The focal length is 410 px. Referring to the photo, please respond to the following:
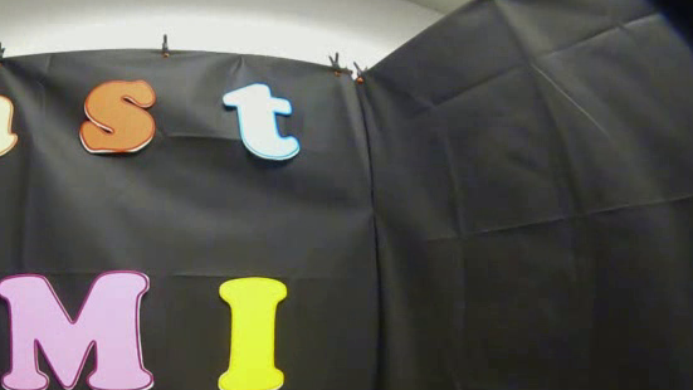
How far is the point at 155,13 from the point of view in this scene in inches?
49.56

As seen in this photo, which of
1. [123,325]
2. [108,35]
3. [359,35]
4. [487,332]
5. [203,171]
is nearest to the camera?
[123,325]

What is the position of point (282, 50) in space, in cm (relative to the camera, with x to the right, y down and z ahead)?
(-17.7, -59.9, 139.7)

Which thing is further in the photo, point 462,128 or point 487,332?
point 462,128

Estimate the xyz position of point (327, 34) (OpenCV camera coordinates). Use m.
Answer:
(-0.005, -0.753, 1.584)

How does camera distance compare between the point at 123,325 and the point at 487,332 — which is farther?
the point at 487,332

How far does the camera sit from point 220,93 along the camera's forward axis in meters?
1.08

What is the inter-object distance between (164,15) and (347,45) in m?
0.72

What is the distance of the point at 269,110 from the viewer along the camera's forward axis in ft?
3.70

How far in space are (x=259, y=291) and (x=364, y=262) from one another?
1.012ft

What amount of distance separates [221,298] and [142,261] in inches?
8.08

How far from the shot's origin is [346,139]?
1.21 meters

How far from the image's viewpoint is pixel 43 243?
0.69 meters

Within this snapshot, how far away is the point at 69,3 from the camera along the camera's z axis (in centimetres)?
112.4

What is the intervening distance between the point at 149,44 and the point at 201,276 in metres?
0.91

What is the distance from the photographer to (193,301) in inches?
31.64

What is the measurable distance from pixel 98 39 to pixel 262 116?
25.45 inches

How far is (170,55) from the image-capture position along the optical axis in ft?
3.56

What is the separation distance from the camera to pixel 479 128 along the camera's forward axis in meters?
0.96

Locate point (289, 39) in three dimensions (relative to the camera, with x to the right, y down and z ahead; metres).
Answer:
(-0.150, -0.678, 1.458)

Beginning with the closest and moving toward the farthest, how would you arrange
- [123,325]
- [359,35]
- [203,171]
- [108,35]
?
1. [123,325]
2. [203,171]
3. [108,35]
4. [359,35]

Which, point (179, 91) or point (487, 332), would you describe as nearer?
point (487, 332)

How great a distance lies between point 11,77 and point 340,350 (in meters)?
1.24
